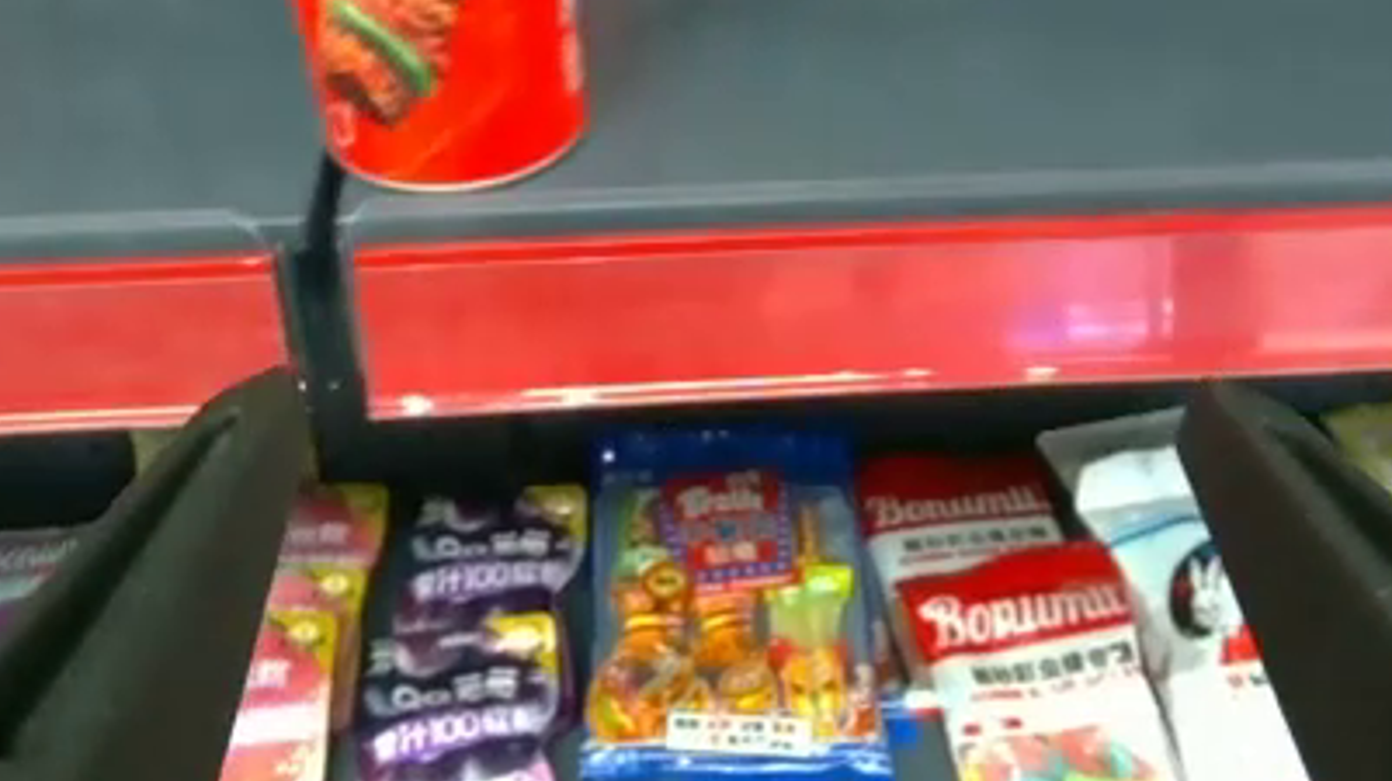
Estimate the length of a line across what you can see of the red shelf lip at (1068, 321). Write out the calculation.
Actual size ≈ 3.7 cm
Edge pixels: (1064, 216), (1071, 379)
Apparent size = sqrt((1071 - 1064)^2 + (379 - 216)^2) = 163 px
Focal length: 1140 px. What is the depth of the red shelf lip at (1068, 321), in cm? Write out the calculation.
Depth = focal length * actual size / apparent size = 1140 * 3.7 / 163 = 25.9 cm
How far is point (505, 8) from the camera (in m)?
0.231
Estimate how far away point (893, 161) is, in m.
0.263
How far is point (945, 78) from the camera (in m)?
0.292
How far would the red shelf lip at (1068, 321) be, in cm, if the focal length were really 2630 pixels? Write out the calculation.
Depth = focal length * actual size / apparent size = 2630 * 3.7 / 163 = 59.7 cm
